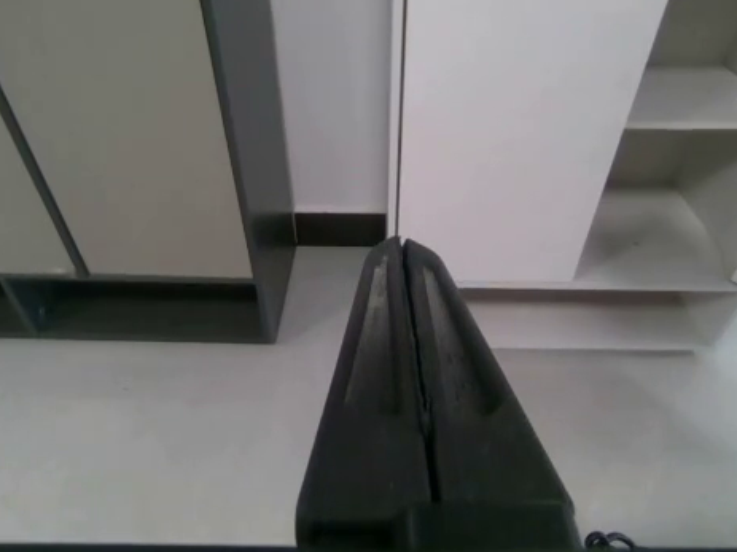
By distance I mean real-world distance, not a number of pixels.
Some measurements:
Q1. Kindly provide the distance between the spot at pixel (425,229) and the spot at pixel (581,54). Reply in plain English.
A1. Straight line: 28.9 cm.

Q2. I want to know how far the spot at pixel (11,403) is from the camera. Reply in plain English.
A2. Depth: 82.6 cm.

Q3. Of the spot at pixel (425,229) and the spot at pixel (292,304), which lies nearer to the camera? Reply in plain English.
A3. The spot at pixel (425,229) is closer to the camera.

Q4. Estimate the camera's range to the spot at pixel (174,260). Reply in plain English.
A4. I'd estimate 78.0 cm.

Q5. Of the two, the spot at pixel (581,54) and the spot at pixel (551,309), which one is farther back? Reply in plain English.
A5. The spot at pixel (551,309) is further away.

Q6. Estimate depth: the spot at pixel (532,328). Reply in plain English.
A6. Roughly 91.5 cm from the viewpoint.

